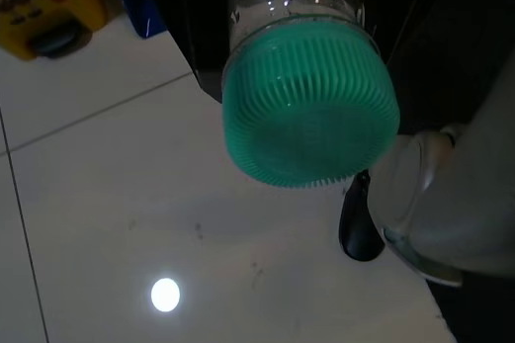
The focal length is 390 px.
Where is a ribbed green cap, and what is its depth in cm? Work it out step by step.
Pixel: (312, 111)
Edge pixels: (224, 115), (393, 90)
Size in pixels = √((393 − 224)² + (115 − 90)²) = 171 px
Real size ≈ 2.9 cm
Depth = focal length × real size / size in pixels = 390 × 2.9 / 171 = 6.6 cm
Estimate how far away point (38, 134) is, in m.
0.692
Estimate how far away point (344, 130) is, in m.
0.067
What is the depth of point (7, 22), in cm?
60.6
